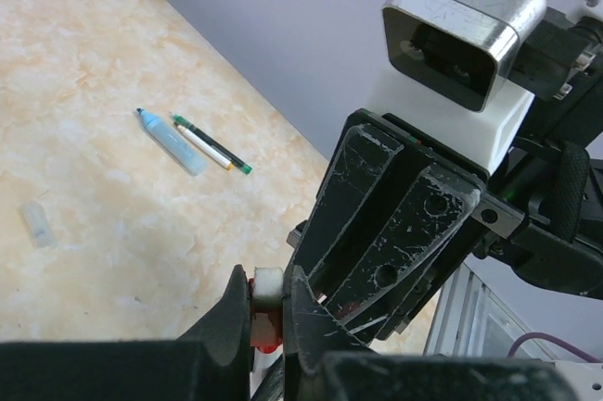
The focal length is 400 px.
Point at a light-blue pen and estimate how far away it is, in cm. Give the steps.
Location: (159, 129)
Endpoints: (139, 108), (201, 171)
Apparent size = sqrt((201 - 139)^2 + (171 - 108)^2) = 88 px
Actual size ≈ 10.1 cm
Depth = focal length * actual size / apparent size = 400 * 10.1 / 88 = 45.9 cm
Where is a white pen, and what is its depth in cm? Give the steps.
Location: (216, 156)
Endpoints: (176, 126), (231, 167)
Apparent size = sqrt((231 - 176)^2 + (167 - 126)^2) = 69 px
Actual size ≈ 8.3 cm
Depth = focal length * actual size / apparent size = 400 * 8.3 / 69 = 48.1 cm
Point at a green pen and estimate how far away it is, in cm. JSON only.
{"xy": [181, 120], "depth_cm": 49.2}
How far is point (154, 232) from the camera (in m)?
0.40
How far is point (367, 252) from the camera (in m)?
0.16
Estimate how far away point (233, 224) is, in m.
0.46
